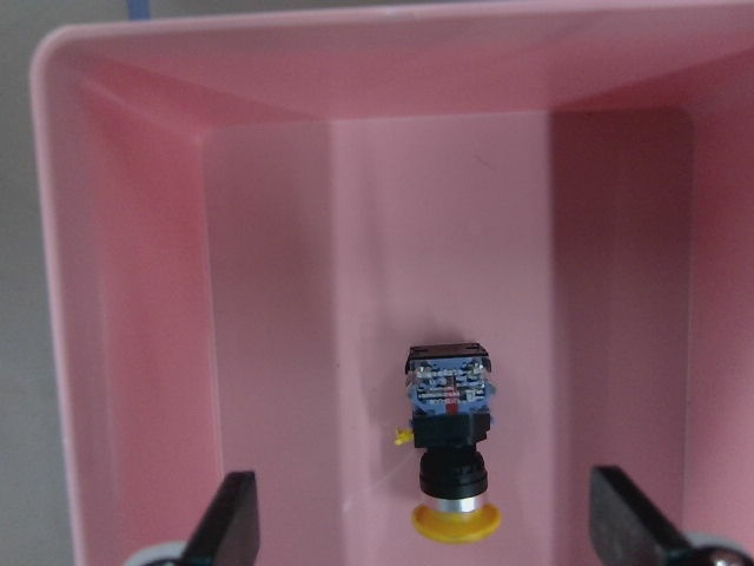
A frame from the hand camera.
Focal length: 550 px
State the distance between the gripper fingertips and the pink tray at (59, 294). Answer: 11.9 cm.
How much lateral travel brings the tool tip in line with the button at (452, 442)? Answer: 1.6 cm to the right.
If we only count the gripper's forward direction, how far is the button at (452, 442) from the fingertips? Answer: 5.4 cm.
